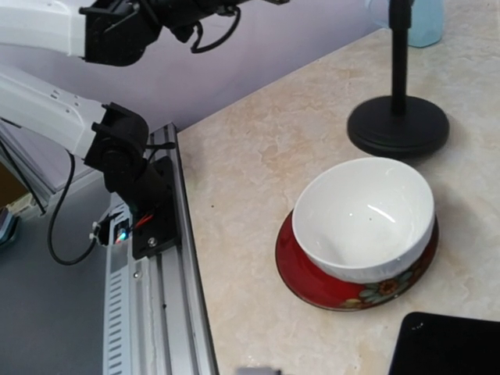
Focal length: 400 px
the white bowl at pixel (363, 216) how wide That'd be about 11.7 centimetres.
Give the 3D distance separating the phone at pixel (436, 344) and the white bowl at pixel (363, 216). About 13.6 centimetres apart.
